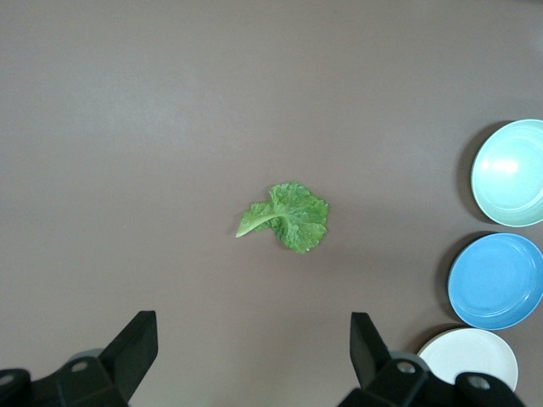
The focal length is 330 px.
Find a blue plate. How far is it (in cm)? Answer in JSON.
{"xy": [496, 281], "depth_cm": 65.1}
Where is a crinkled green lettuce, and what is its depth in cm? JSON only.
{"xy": [288, 218], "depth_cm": 59.8}
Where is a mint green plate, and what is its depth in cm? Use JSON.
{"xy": [509, 172], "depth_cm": 61.5}
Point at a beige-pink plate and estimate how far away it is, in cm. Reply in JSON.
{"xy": [469, 358], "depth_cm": 67.6}
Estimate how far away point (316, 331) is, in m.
0.65
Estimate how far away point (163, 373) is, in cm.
64.7
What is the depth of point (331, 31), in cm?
56.6
